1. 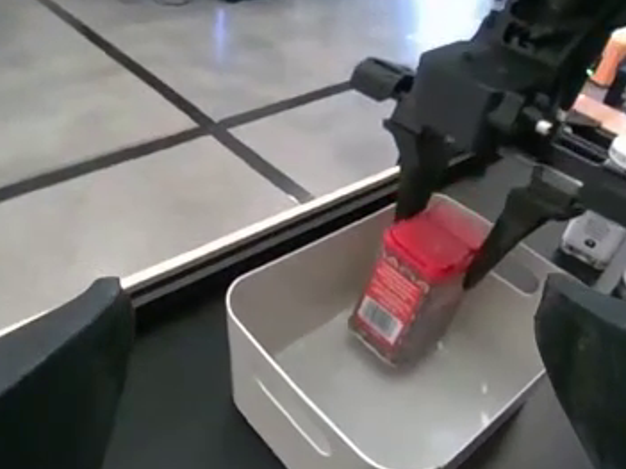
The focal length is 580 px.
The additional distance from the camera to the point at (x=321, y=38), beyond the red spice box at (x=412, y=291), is 304 centimetres.
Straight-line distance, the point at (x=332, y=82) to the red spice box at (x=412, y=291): 271 centimetres.
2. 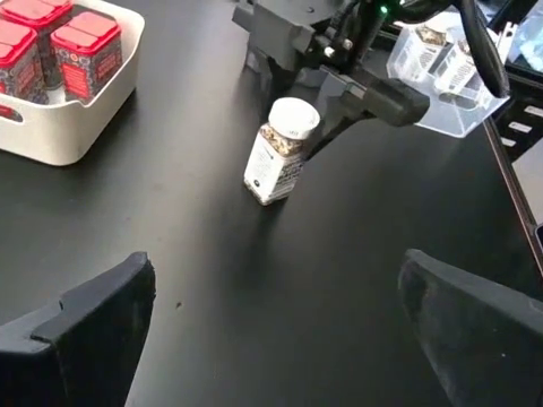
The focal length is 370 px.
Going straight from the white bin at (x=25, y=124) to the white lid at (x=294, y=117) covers 24 centimetres.
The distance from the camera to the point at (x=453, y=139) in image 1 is 28 centimetres.
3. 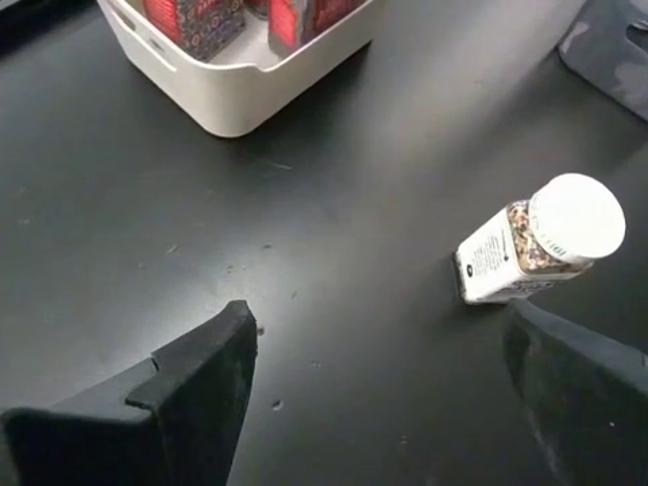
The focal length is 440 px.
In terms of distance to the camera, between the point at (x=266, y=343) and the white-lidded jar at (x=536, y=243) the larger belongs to the point at (x=266, y=343).
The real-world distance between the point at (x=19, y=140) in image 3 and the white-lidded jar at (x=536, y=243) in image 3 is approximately 33 centimetres.
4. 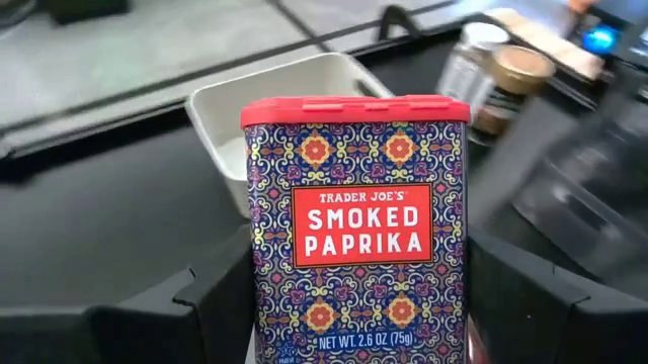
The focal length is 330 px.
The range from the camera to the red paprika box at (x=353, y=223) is 8 centimetres.
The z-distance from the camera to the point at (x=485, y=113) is 40 centimetres.
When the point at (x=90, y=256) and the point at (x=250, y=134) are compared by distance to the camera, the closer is the point at (x=250, y=134).
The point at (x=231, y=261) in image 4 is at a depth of 8 centimetres.
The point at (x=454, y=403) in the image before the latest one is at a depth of 27 centimetres.
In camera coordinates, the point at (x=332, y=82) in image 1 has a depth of 293 centimetres.
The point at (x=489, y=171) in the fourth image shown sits 41 centimetres from the camera.
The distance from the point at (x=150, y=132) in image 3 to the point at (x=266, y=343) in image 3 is 17 centimetres.
